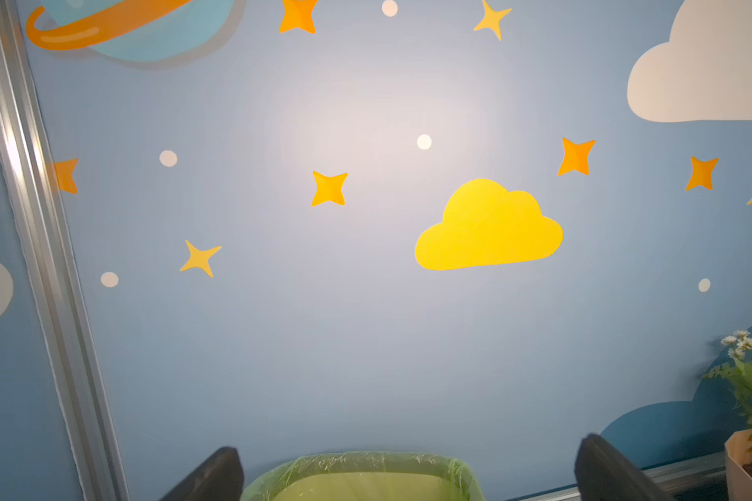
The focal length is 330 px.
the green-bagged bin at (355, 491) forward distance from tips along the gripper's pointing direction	17.6 centimeters
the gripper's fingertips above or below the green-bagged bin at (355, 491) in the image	Above
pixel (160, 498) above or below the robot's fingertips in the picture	Below
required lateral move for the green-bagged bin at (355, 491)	Left
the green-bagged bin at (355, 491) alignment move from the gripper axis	5.2 centimeters to the left / 30.5 centimeters down
